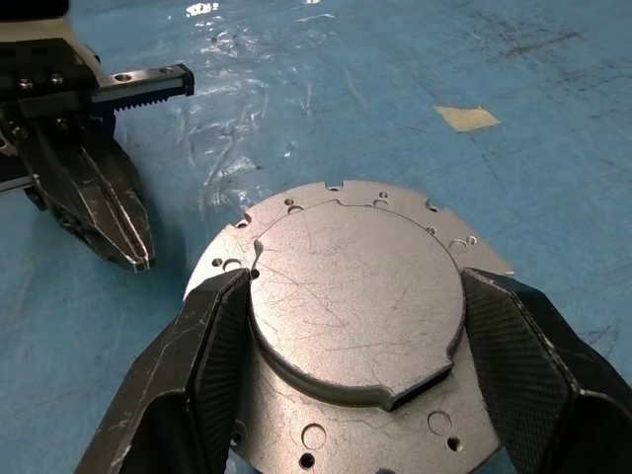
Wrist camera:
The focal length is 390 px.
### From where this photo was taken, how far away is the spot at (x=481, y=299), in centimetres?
9.1

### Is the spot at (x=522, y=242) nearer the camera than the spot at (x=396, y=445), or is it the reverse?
spot at (x=396, y=445)

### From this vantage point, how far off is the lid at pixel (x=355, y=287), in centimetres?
9.7

